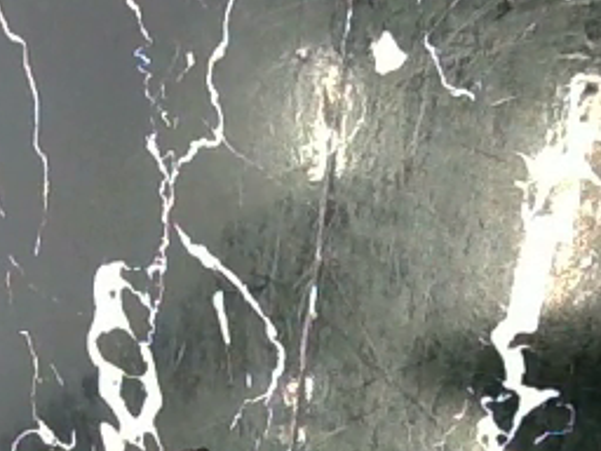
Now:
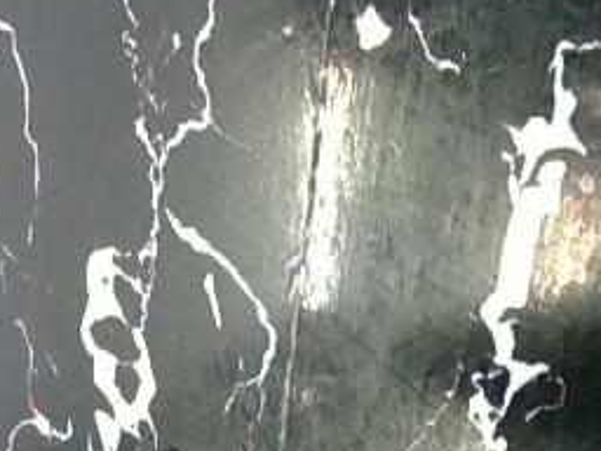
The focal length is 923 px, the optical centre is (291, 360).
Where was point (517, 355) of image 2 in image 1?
[527, 380]
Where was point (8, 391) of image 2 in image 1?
[11, 400]
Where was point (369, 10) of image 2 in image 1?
[386, 35]
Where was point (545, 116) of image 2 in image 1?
[560, 146]
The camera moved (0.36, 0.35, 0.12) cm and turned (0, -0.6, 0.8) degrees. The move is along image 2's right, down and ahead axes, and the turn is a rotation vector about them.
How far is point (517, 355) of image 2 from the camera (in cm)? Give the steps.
In image 1: (527, 380)
Lens distortion: small
Corrected for the turn = (527, 380) rotated by (0, 0.6, -0.8) degrees = (538, 377)
Disparity in y = 377 - 355 = 22 px
Pixels from centre = 377 - 360 = 17 px
Depth = (focal length × move down - pixels from centre × move ahead) / disparity = (923 × 0.35 - 17 × 0.12) / 22 = (323.05 - 2.04) / 22 = 321.01 / 22 = 14.6 cm
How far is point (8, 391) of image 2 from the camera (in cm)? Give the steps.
In image 1: (11, 400)
Lens distortion: small
Corrected for the turn = (11, 400) rotated by (0, 0.6, -0.8) degrees = (22, 404)
Disparity in x = 22 - 8 = 14 px
Pixels from centre = 22 - 291 = -269 px
Depth = (focal length × move right - pixels from centre × move ahead) / disparity = (923 × 0.36 - (-269) × 0.12) / 14 = (332.28 - (-32.28)) / 14 = 364.56 / 14 = 26.0 cm
